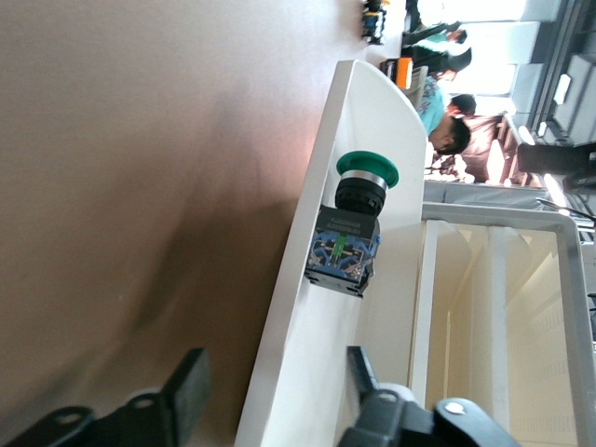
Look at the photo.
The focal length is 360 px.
### What's the difference between how far the point at [310, 37] is and how far the point at [149, 290] is from the camera, in millimetres?
Approx. 200 mm.

### Which has more distance from the camera: the point at [193, 79] or the point at [225, 398]?
The point at [225, 398].

### From where this photo was taken, how far away is the point at [55, 83], in millimetres?
Approx. 135 mm.

### Is the point at [126, 107] more distant from the camera than 250 mm?
No.

### How far is the point at [310, 37] located from the point at [55, 83], in millimetres?
Approx. 324 mm.

